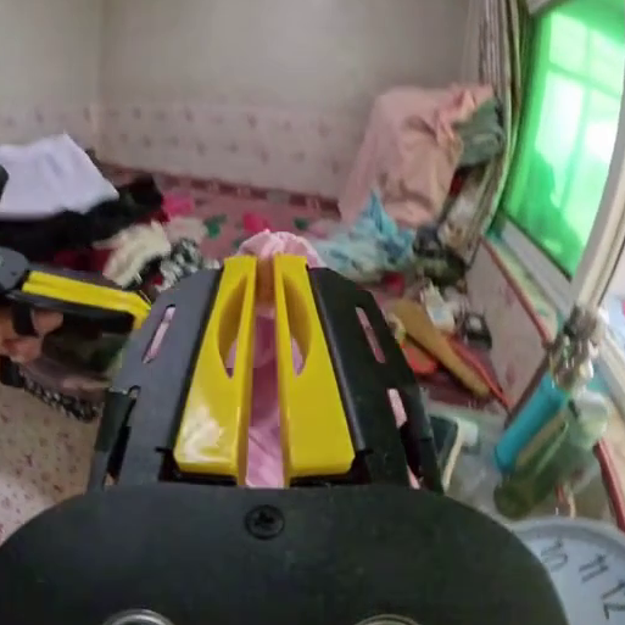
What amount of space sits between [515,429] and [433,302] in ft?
2.393

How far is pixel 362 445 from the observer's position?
68 mm

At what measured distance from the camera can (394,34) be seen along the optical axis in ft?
5.806

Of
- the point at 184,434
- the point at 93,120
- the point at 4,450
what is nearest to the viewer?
the point at 184,434

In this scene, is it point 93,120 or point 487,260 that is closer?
point 487,260

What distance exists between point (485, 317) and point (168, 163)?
2.600 m

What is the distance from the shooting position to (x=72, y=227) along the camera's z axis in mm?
515

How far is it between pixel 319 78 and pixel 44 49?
2.285 metres

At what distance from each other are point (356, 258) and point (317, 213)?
84.0cm

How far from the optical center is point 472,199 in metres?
1.503

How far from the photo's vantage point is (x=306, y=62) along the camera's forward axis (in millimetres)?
1964

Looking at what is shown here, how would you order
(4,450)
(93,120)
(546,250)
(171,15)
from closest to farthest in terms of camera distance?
1. (4,450)
2. (546,250)
3. (171,15)
4. (93,120)

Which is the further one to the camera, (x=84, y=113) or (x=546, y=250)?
(x=84, y=113)

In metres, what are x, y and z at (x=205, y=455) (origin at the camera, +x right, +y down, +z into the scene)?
(-0.020, 0.029, 0.063)

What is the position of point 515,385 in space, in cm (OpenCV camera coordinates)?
(65.3, 24.8, 100.3)

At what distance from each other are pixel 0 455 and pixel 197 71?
271.1cm

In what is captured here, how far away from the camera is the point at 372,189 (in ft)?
5.655

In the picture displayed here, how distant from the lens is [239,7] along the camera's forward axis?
1.800 meters

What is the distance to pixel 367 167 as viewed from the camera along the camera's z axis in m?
1.867

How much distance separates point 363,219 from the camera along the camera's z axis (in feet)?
5.255

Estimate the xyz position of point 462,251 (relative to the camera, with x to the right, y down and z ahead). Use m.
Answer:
(0.732, -0.273, 1.571)

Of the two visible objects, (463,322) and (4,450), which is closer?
(4,450)

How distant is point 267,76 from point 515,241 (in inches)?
77.19
